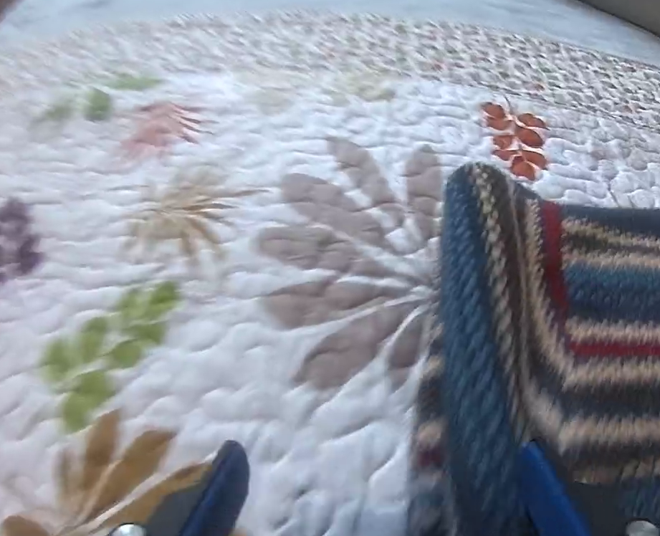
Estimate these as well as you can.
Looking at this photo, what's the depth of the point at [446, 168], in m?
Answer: approx. 0.284 meters
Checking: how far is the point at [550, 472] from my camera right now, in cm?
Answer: approx. 8.7 centimeters
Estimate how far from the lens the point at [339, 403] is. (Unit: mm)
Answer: approx. 192 millimeters
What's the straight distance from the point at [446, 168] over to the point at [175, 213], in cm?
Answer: approx. 17.8 centimeters
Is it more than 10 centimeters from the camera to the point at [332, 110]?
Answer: yes
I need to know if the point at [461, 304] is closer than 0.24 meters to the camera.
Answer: yes
